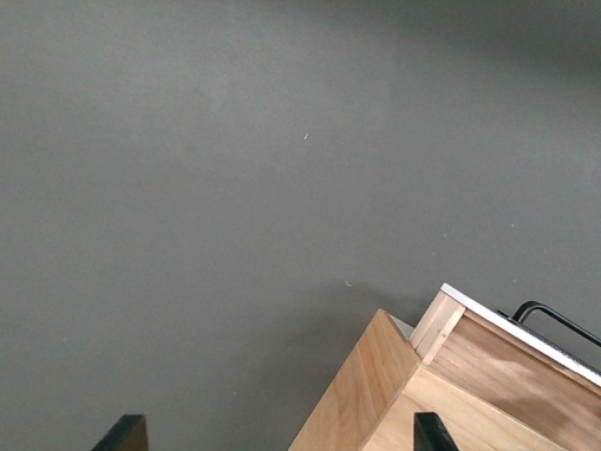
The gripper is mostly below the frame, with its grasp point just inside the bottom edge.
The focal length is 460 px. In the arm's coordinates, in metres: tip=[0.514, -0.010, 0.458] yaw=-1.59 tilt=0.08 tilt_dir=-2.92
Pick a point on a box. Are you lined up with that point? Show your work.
Box: at (354, 430)
Where the gripper would land: (296, 260)
Offset right in the image ≈ 0.060 m
Offset up in the image ≈ -0.161 m
Image right, in the arm's axes = (cos(yaw), sin(yaw)) = (cos(-1.59), sin(-1.59)) = (-0.019, -1.000)
Image up, in the arm's axes = (-sin(yaw), cos(yaw)) = (1.000, -0.019)
Move = offset right · image right + offset up · image up = 0.060 · (-0.019, -1.000) + (-0.161) · (1.000, -0.019) = (-0.162, -0.057) m
Goal = tip + move = (0.514, -0.010) + (-0.162, -0.057) = (0.352, -0.067) m
Distance to move = √((-0.162)² + (-0.057)²) = 0.172 m
Lined up (within 0.02 m)? 0.172 ≥ 0.02, so no
